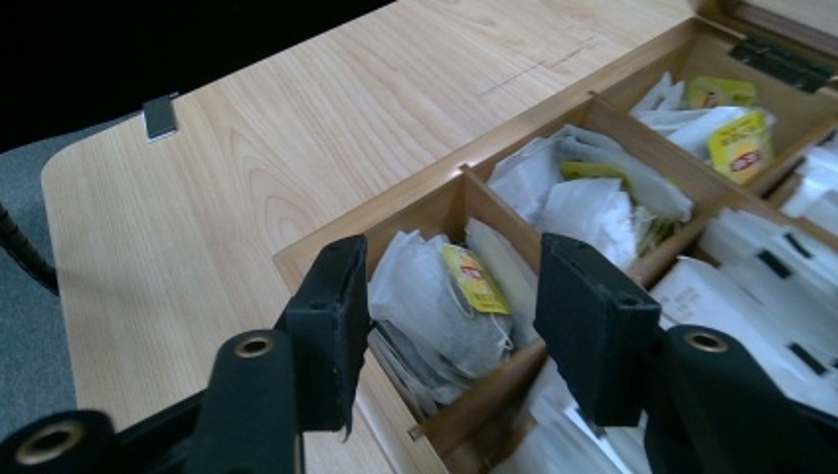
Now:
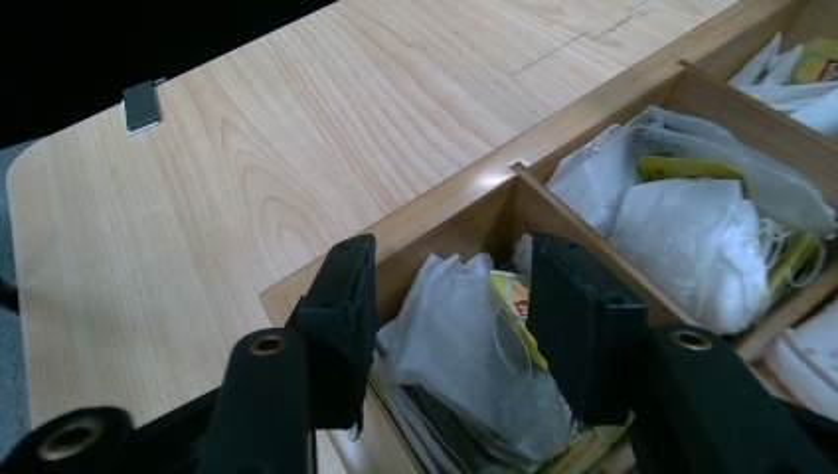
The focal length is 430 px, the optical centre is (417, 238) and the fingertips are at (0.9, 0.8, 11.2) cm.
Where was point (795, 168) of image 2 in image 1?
[657, 170]
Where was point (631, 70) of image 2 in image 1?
[553, 97]
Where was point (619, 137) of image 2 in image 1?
[542, 147]
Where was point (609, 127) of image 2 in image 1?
[533, 139]
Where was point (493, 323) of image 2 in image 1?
[444, 281]
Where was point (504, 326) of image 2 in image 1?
[452, 283]
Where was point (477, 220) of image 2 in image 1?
[434, 206]
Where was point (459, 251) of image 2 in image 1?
[420, 229]
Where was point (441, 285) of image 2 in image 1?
[405, 251]
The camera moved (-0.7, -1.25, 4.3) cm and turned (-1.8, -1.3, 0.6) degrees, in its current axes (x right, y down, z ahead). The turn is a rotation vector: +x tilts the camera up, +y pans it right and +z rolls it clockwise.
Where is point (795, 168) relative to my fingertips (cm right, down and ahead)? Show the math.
Same point in image 1: (657, 170)
Lens distortion: small
Without the rotation = (657, 170) rotated by (1.8, 1.3, -0.6) degrees = (671, 152)
Parallax in x = 671 - 795 = -124 px
Pixels from centre = 671 - 417 = 254 px
Depth = (focal length * move right - pixels from centre * move ahead) / parallax = (430 * (-0.7) - 254 * 4.3) / (-124) = (-301 - 1092.2) / (-124) = -1393.2 / (-124) = 11.2 cm
Right of the camera = (x - centre x) * depth / focal length = (795 - 417) * 11.2 / 430 = 9.8 cm
Down from the camera = (y - centre y) * depth / focal length = (168 - 238) * 11.2 / 430 = -1.8 cm
Offset = (right, down, depth) - fingertips = (9.8, -1.8, 11.2) - (0.9, 0.8, 11.2) = (8.9, -2.6, 0.0) cm
Is that point where the fingertips would close? no
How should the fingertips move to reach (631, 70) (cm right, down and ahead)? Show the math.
Same point in image 1: (553, 97)
Lens distortion: small
Without the rotation = (553, 97) rotated by (1.8, 1.3, -0.6) degrees = (564, 79)
Parallax in x = 564 - 631 = -67 px
Pixels from centre = 564 - 417 = 147 px
Depth = (focal length * move right - pixels from centre * move ahead) / parallax = (430 * (-0.7) - 147 * 4.3) / (-67) = (-301 - 632.1) / (-67) = -933.1 / (-67) = 13.9 cm
Right of the camera = (x - centre x) * depth / focal length = (631 - 417) * 13.9 / 430 = 6.9 cm
Down from the camera = (y - centre y) * depth / focal length = (70 - 238) * 13.9 / 430 = -5.4 cm
Offset = (right, down, depth) - fingertips = (6.9, -5.4, 13.9) - (0.9, 0.8, 11.2) = (6.0, -6.2, 2.7) cm
Is that point where the fingertips would close? no
